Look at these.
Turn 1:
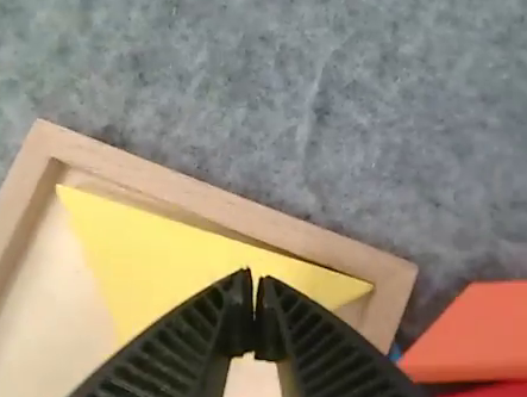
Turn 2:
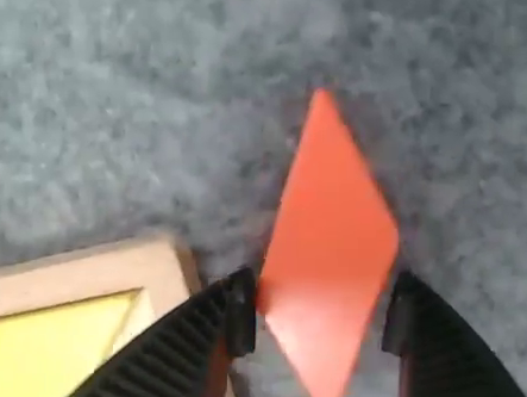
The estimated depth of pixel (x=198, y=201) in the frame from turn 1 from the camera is 15.6cm.
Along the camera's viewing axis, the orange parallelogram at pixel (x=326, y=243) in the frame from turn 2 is 11.0cm out.
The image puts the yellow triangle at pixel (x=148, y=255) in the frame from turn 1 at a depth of 15.7cm.
